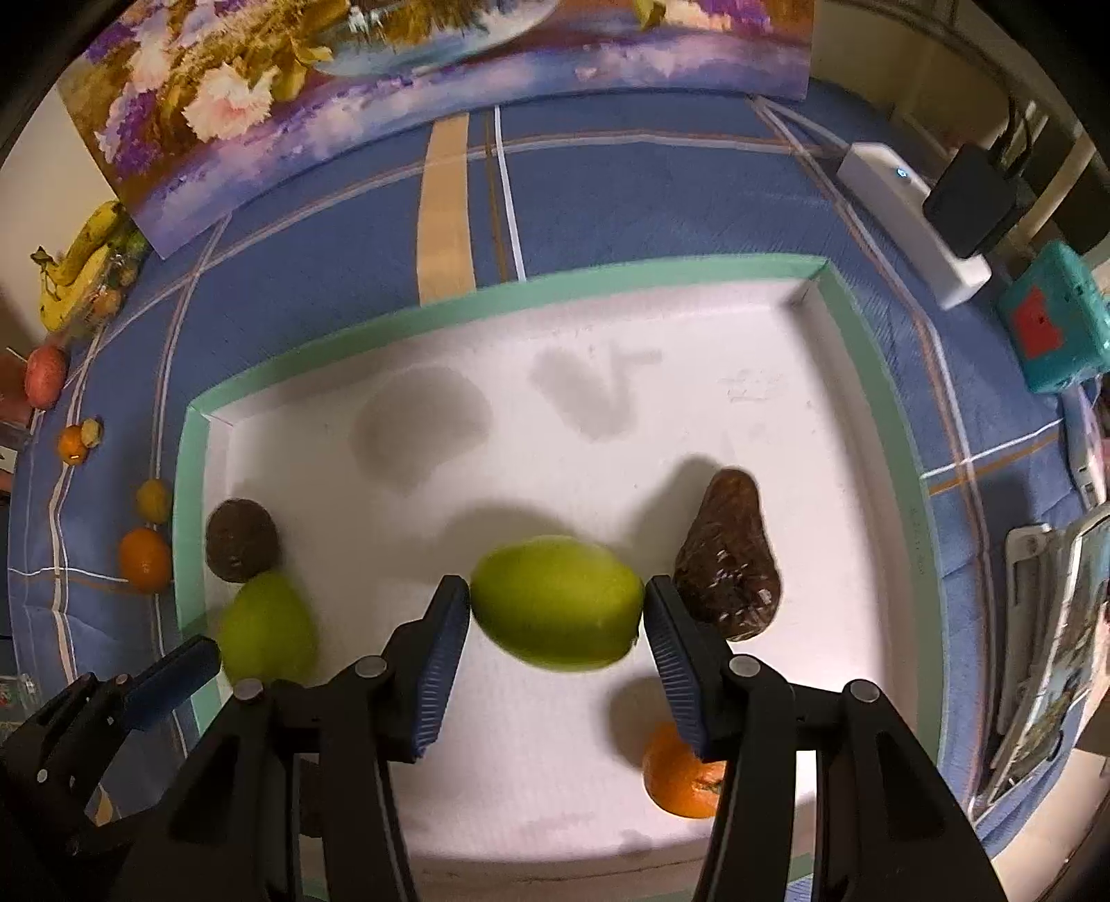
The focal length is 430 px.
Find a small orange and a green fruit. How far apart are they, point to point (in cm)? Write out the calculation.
Small orange: pixel (680, 784), depth ≈ 9.5 cm
Green fruit: pixel (556, 602), depth ≈ 10.1 cm
Offset in the image plane ≈ 6.7 cm
Depth offset = 10.1 - 9.5 = 0.6 cm
Distance = √(offset in the image plane² + depth offset²) = √(6.7² + 0.6²) = 6.7 cm
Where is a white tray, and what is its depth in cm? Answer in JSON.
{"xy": [583, 402], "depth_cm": 15.4}
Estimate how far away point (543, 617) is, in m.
0.101
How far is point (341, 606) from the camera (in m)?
0.145
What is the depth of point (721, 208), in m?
0.170
